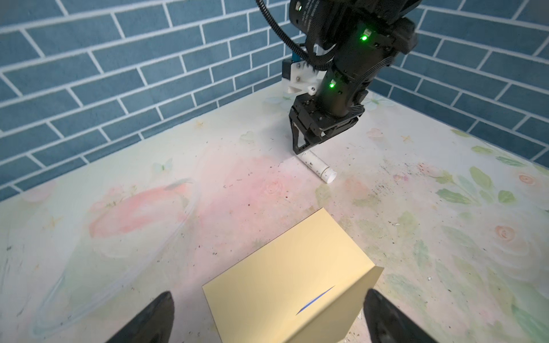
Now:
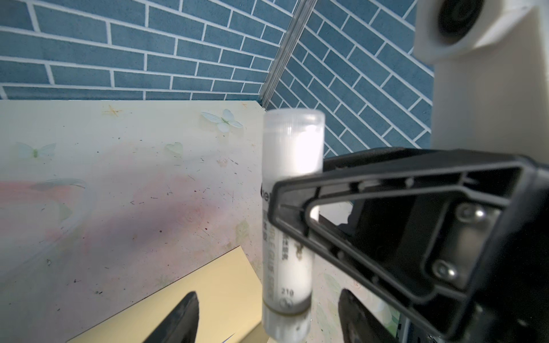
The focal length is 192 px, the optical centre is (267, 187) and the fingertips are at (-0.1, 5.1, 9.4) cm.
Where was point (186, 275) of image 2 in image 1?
[276, 237]
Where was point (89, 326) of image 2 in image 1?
[213, 276]
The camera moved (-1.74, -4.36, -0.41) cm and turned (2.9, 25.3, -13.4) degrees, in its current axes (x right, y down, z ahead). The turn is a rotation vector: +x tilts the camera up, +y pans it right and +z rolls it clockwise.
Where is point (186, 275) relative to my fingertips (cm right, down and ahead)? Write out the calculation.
Match in image 1: (276, 237)
Lens distortion: small, but non-square pixels can throw off triangulation
Depth by eye ≈ 28.1 cm
Right of the camera ≈ -11.8 cm
Down from the camera ≈ 12.0 cm
From the fingertips = (right, down, depth) − fingertips = (-11.8, 12.0, 28.1) − (-0.1, 5.1, 9.4) = (-11.7, 6.9, 18.7) cm
Would closing now pinch that exact spot? no
